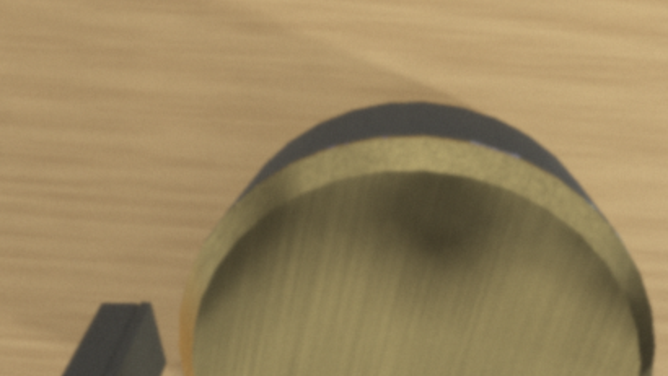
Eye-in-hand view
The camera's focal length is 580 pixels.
Tell me if the can located at <416, 298> is farther away than the spot at pixel <64, 126>. Return a boolean.
=> false
Is the spot at pixel <274, 54> more than 30 centimetres from where the picture was taken? Return a boolean.
=> false
Between the spot at pixel <471, 212> and the spot at pixel <579, 171>, which is further from where the shot was taken? Tell me briefly.
=> Probably the spot at pixel <579, 171>.
Tell me the distance from the camera to the spot at pixel <575, 121>. Tell me briefly.
=> Roughly 11.5 centimetres from the viewpoint.
